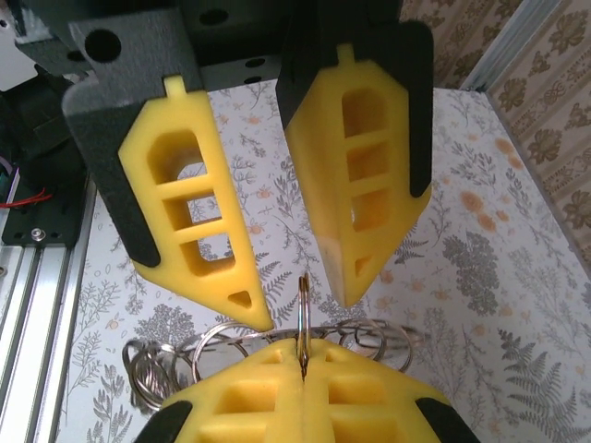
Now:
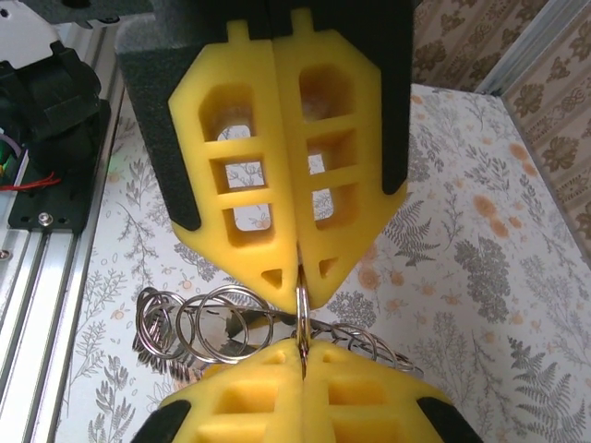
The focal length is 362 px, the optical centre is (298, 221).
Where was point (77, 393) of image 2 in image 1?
[74, 403]
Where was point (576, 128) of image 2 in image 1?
[559, 120]
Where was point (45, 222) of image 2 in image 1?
[38, 238]
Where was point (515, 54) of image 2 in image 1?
[497, 50]
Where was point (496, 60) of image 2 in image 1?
[479, 56]
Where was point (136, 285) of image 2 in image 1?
[129, 295]
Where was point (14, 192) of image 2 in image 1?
[6, 209]
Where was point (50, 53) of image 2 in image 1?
[35, 74]
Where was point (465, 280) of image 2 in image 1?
[454, 275]
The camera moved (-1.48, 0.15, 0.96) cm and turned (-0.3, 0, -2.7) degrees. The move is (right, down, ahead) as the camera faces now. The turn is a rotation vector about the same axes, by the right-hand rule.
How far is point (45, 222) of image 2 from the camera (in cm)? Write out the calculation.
In image 1: (38, 238)
Lens distortion: small
Corrected for the turn = (38, 238) rotated by (0.3, 0, 2.7) degrees = (38, 224)
Shift in x = 38 - 45 = -7 px, too small to triangulate
Depth: about 37.9 cm
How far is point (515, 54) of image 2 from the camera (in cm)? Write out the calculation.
In image 1: (497, 50)
Lens distortion: small
Corrected for the turn = (497, 50) rotated by (0.3, 0, 2.7) degrees = (505, 57)
Shift in x = 505 - 515 = -10 px
Pixels from centre = 505 - 298 = 207 px
Depth = (focal length * move right - pixels from centre * move ahead) / shift = (362 * (-1.48) - 207 * 0.96) / (-10) = (-535.76 - 198.72) / (-10) = -734.48 / (-10) = 73.4 cm
